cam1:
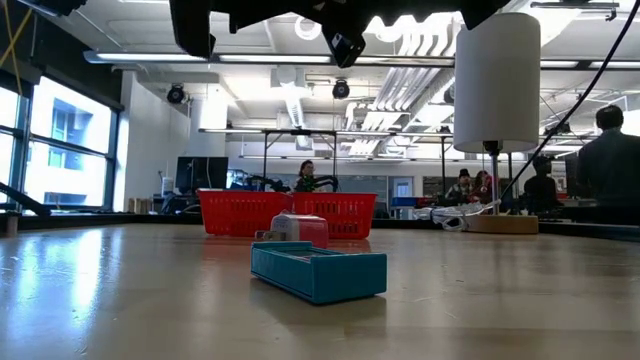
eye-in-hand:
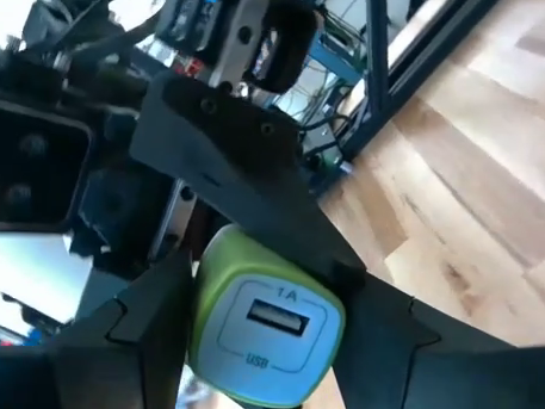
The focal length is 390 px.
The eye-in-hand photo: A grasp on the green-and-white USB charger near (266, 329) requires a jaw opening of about 3.1 cm.
